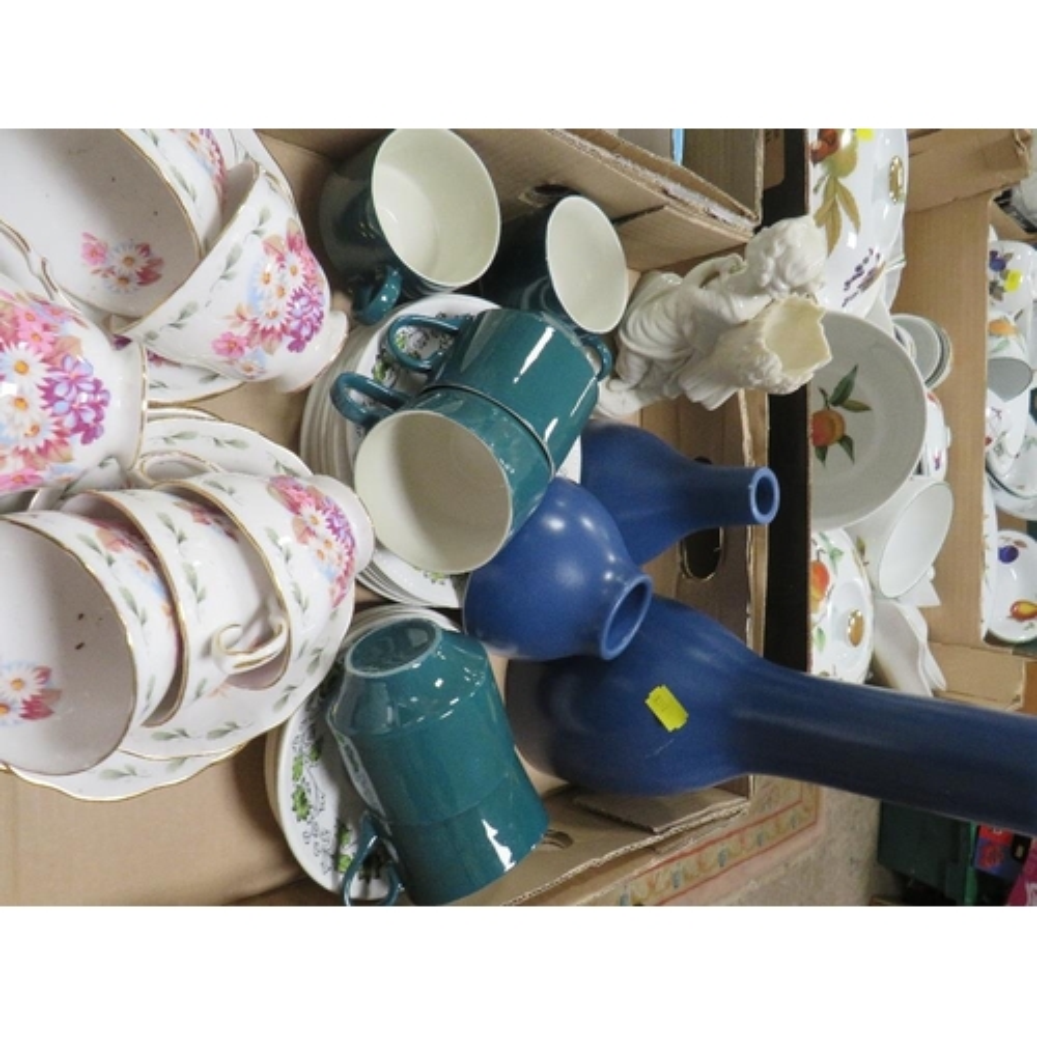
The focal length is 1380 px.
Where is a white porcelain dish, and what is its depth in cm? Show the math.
Location: (863, 422)
Edge pixels: (849, 523), (872, 324)
Size in the image = sqrt((872 - 849)**2 + (523 - 324)**2) = 200 px
Actual size ~ 12.5 cm
Distance from the camera = focal length * actual size / size in the image = 1380 * 12.5 / 200 = 86.2 cm
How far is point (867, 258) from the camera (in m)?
0.812
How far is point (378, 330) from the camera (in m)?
0.640
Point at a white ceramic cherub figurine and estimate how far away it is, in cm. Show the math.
Location: (724, 324)
Edge pixels: (600, 393), (824, 264)
Size in the image = sqrt((824 - 600)**2 + (393 - 264)**2) = 258 px
Actual size ~ 13.1 cm
Distance from the camera = focal length * actual size / size in the image = 1380 * 13.1 / 258 = 70.1 cm
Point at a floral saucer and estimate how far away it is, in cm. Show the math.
Location: (322, 772)
Edge pixels: (305, 872), (359, 612)
Size in the image = sqrt((359 - 305)**2 + (872 - 612)**2) = 266 px
Actual size ~ 12.4 cm
Distance from the camera = focal length * actual size / size in the image = 1380 * 12.4 / 266 = 64.3 cm
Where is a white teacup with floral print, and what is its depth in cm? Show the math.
Location: (204, 594)
Edge pixels: (146, 490), (258, 689)
Size in the image = sqrt((258 - 146)**2 + (689 - 490)**2) = 228 px
Actual size ~ 8.7 cm
Distance from the camera = focal length * actual size / size in the image = 1380 * 8.7 / 228 = 52.7 cm
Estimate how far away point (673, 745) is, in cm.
67.3
